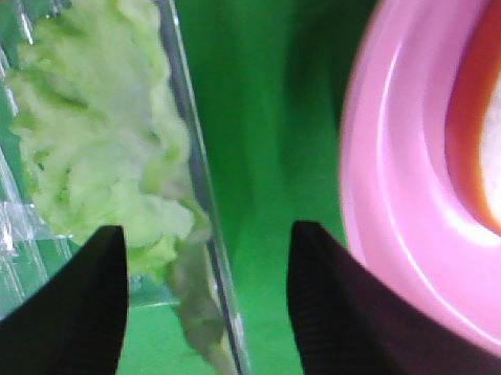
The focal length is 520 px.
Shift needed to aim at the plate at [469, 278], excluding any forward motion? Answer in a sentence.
Depth aside, aligning with the plate needs a move of 8.6cm right and 3.4cm down.
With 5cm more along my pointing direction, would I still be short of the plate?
no
